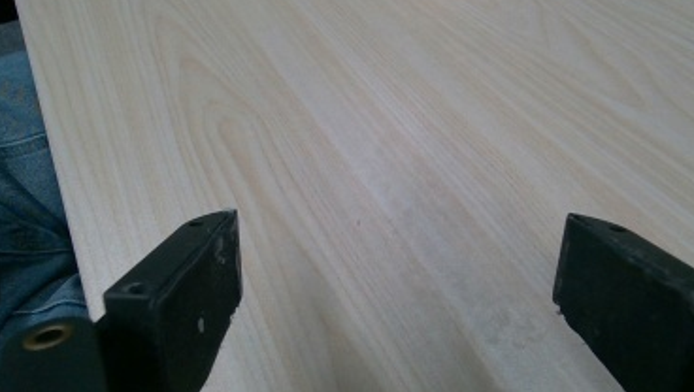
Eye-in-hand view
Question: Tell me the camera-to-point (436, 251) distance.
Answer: About 5.8 in.

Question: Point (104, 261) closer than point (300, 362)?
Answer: No.

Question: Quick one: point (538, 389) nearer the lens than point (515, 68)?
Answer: Yes.

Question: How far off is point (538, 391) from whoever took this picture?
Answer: About 4.7 in.

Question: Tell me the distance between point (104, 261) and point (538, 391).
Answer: About 6.0 in.

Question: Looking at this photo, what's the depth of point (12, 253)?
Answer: About 9.4 in.

